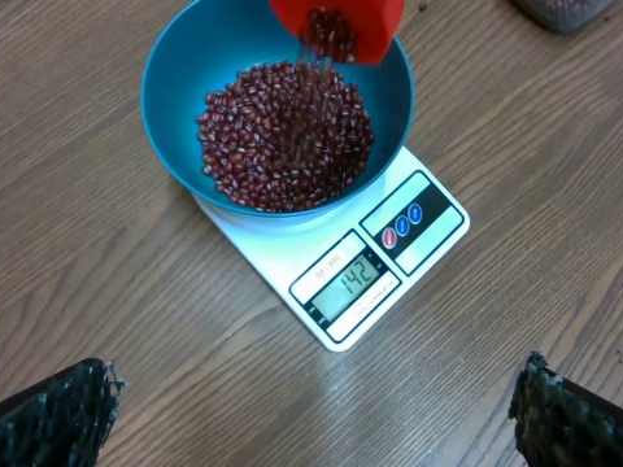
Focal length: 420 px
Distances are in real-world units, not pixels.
The distance of the spot at pixel <86, 178> from the spot at pixel <168, 145> is about 125 mm.
From the viewpoint of this photo, the spot at pixel <493, 295> is 328 mm away.
The depth of the spot at pixel <86, 178> is 347 mm.
The distance from the spot at pixel <214, 297> to the spot at pixel <493, 295> is 217 mm.
From where the picture was taken, the spot at pixel <473, 382> is about 310 mm away.
From where the picture was taken, the spot at pixel <541, 336> is about 320 mm away.
